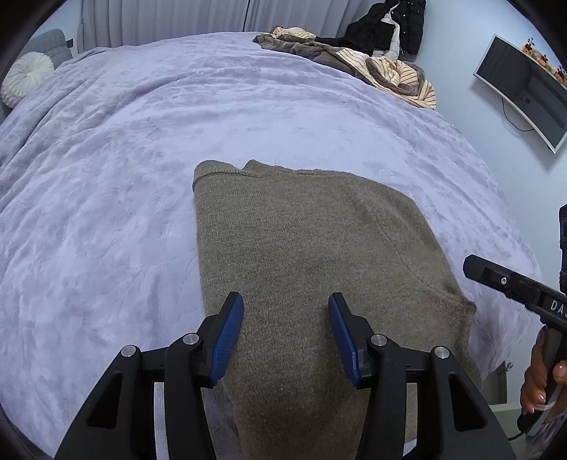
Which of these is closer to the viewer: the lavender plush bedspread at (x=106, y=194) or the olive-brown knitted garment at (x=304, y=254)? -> The olive-brown knitted garment
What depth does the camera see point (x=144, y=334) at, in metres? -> 0.138 m
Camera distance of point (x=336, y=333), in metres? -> 0.100 m
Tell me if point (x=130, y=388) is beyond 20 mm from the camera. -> Yes
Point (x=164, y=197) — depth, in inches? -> 8.6 in
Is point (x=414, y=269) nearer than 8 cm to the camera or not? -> No
